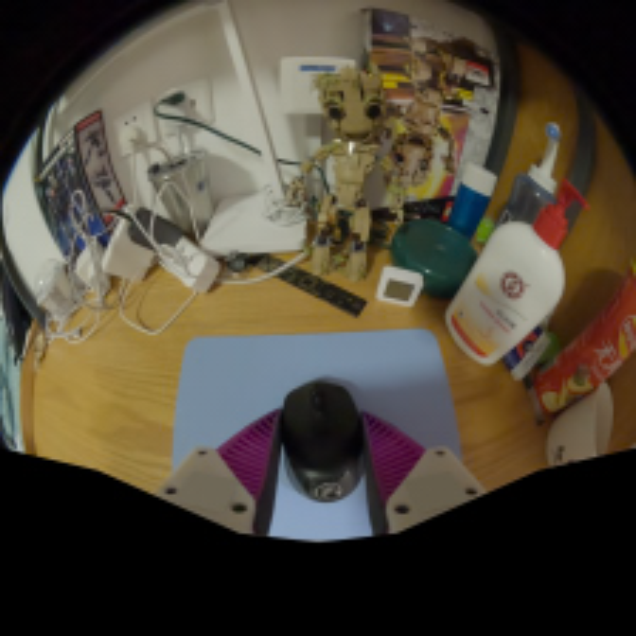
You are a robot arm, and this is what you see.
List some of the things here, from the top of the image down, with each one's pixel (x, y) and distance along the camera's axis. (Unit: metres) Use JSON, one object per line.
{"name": "blue bottle with white cap", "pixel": [478, 183], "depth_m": 0.232}
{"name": "green round container", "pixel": [441, 254], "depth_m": 0.265}
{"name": "white power adapter", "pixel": [126, 259], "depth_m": 0.254}
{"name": "white power adapter", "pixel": [194, 268], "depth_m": 0.252}
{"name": "white lotion pump bottle", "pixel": [518, 276], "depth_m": 0.140}
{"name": "black ruler", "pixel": [296, 276], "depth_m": 0.289}
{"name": "small white digital thermometer", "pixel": [401, 288], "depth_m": 0.249}
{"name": "blue mouse pad", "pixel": [396, 376], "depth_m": 0.221}

